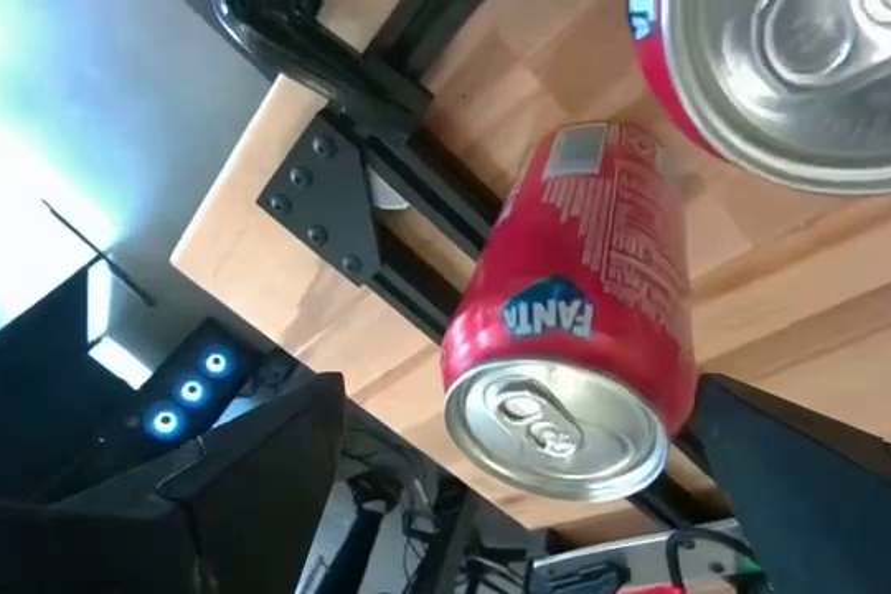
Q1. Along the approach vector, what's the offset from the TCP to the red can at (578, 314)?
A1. 0.9 cm from the fingertips.

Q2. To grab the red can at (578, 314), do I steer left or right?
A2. Looks like right.

